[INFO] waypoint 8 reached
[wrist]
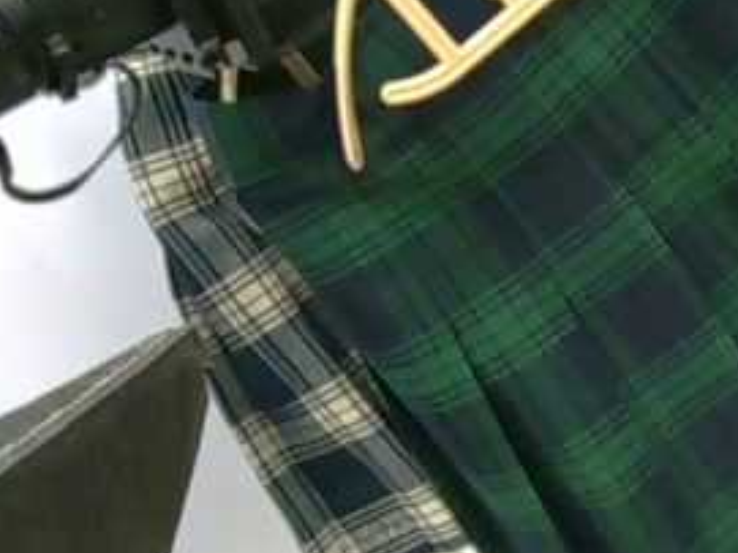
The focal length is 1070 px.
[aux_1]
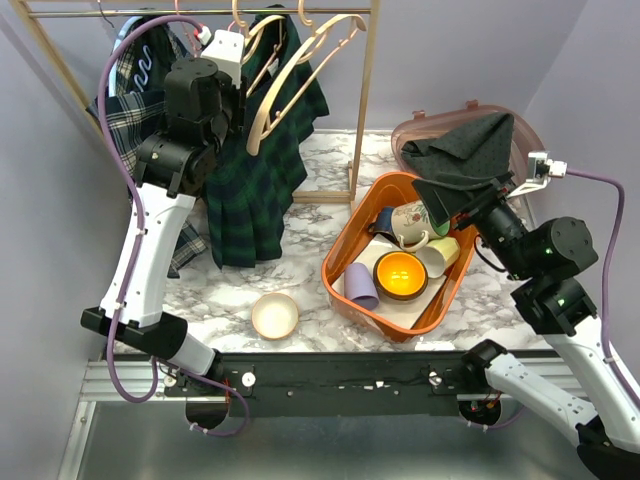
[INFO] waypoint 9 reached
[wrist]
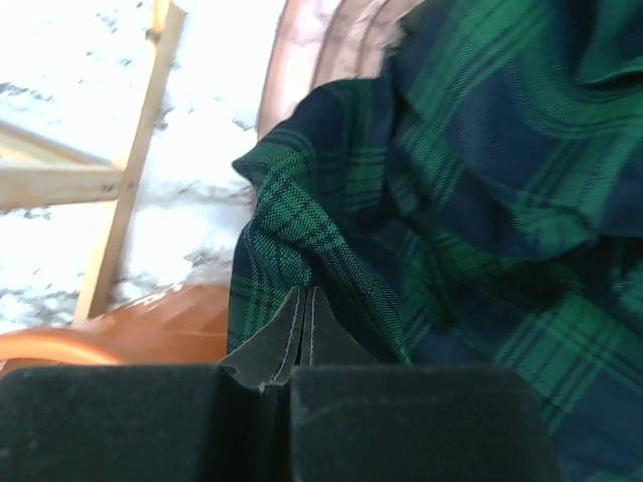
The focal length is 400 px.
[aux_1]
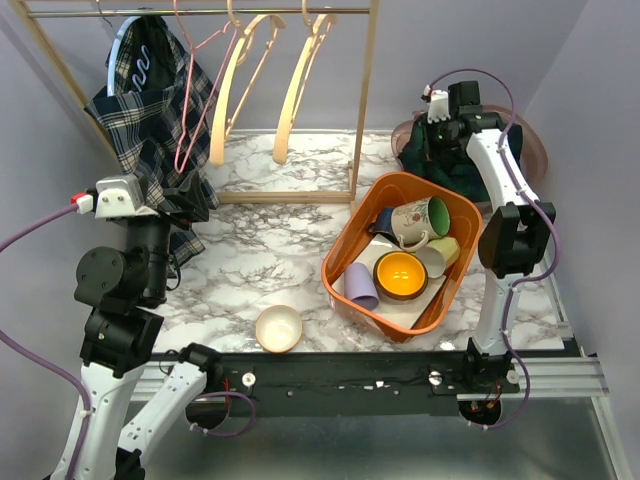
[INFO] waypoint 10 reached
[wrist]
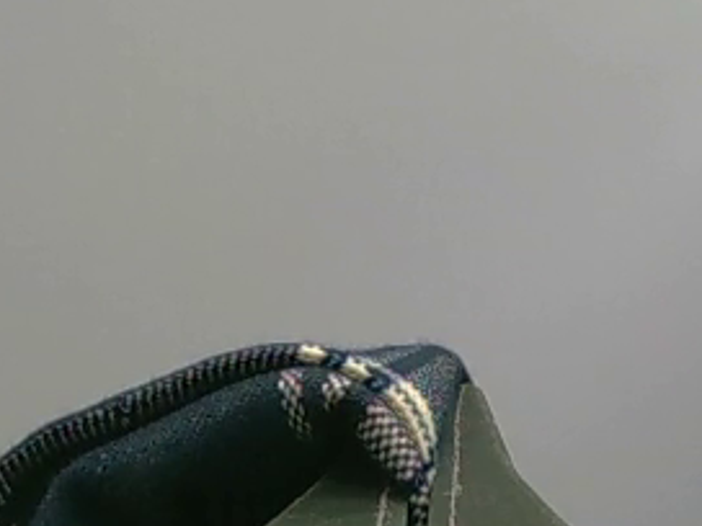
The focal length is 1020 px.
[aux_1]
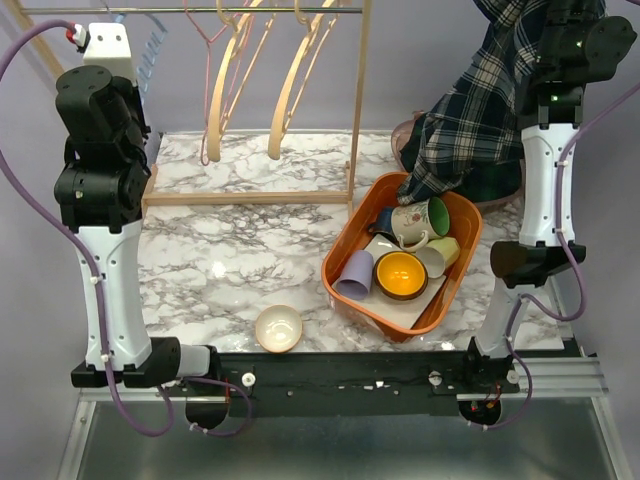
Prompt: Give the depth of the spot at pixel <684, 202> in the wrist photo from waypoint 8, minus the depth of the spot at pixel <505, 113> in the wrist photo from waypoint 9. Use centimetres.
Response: 38 centimetres

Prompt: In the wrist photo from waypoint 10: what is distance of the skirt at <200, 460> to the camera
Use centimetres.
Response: 12 centimetres

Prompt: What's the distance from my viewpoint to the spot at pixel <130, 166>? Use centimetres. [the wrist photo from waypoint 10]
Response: 42 centimetres

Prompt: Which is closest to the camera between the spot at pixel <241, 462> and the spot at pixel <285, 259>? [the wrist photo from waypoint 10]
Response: the spot at pixel <241, 462>

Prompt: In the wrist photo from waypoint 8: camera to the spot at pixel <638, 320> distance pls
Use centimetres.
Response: 53 centimetres

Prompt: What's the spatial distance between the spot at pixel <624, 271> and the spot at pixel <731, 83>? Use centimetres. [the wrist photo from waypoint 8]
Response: 11 centimetres

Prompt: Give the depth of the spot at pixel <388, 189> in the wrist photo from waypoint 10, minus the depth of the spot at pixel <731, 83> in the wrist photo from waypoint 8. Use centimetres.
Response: -8 centimetres

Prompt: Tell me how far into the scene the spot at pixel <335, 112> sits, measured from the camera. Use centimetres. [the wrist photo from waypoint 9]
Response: 18 centimetres

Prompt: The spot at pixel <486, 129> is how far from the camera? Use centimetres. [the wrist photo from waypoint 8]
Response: 50 centimetres

